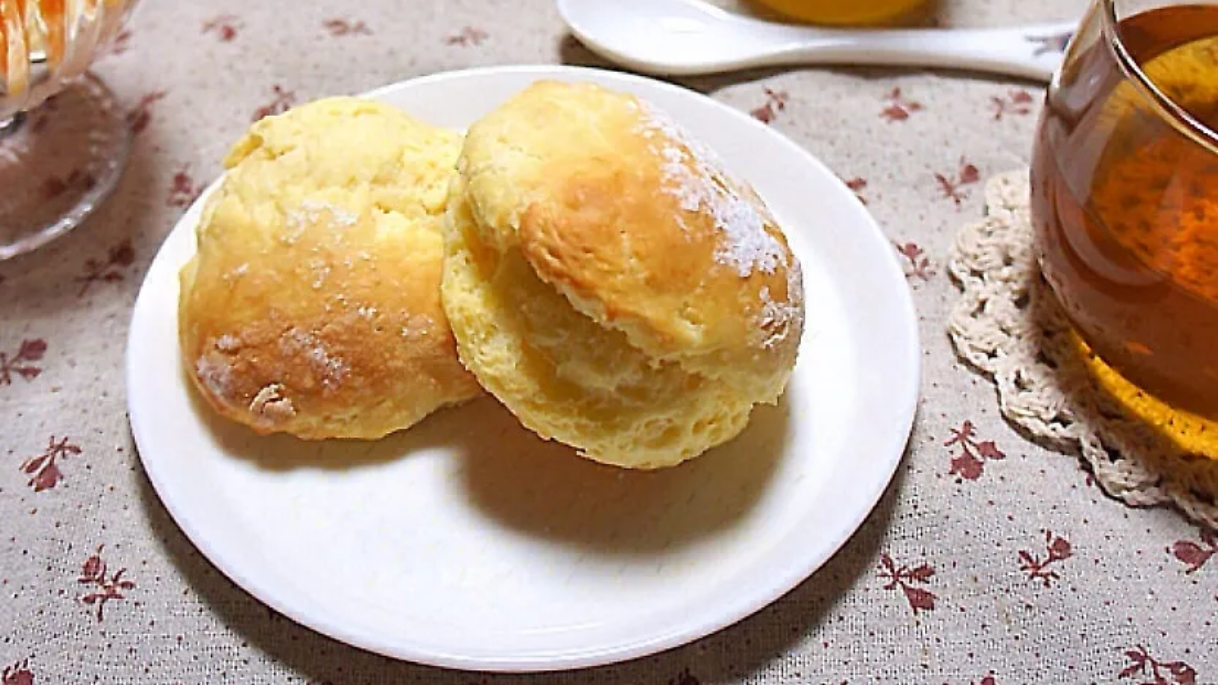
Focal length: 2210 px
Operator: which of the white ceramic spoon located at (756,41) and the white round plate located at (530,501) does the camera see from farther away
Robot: the white ceramic spoon
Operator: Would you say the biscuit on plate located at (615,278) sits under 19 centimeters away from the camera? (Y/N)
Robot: N
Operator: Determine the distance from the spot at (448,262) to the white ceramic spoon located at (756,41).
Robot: approximately 14.2 centimeters
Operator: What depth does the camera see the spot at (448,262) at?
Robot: approximately 45.7 centimeters
